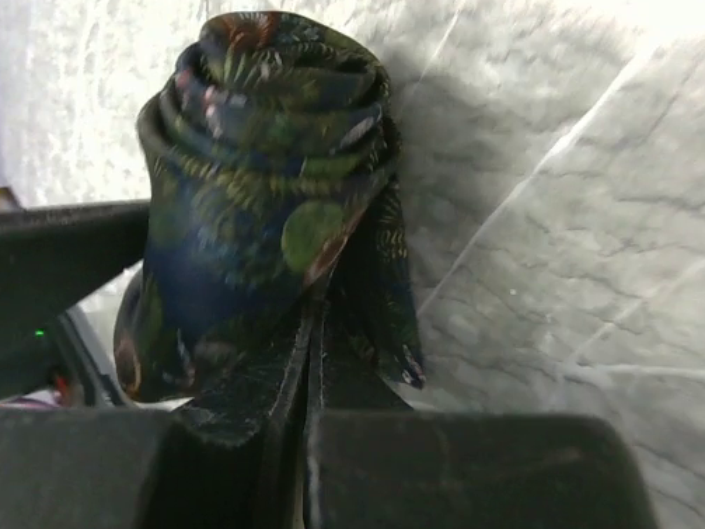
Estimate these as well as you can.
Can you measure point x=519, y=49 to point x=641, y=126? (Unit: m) 0.031
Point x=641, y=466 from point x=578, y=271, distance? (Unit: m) 0.041
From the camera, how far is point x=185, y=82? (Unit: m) 0.112
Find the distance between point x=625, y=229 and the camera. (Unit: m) 0.108
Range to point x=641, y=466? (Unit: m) 0.114
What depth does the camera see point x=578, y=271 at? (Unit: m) 0.116
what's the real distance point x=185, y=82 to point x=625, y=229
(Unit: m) 0.093
